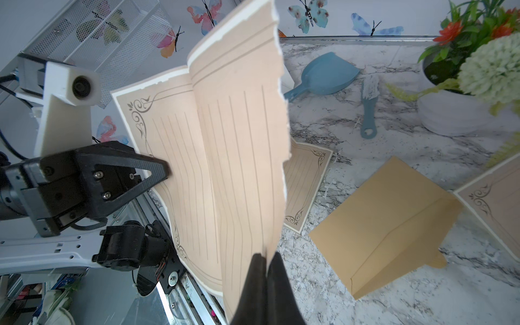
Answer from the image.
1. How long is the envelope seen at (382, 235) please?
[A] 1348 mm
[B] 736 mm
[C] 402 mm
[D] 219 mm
[D] 219 mm
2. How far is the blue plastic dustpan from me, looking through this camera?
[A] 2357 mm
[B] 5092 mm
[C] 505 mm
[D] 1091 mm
[C] 505 mm
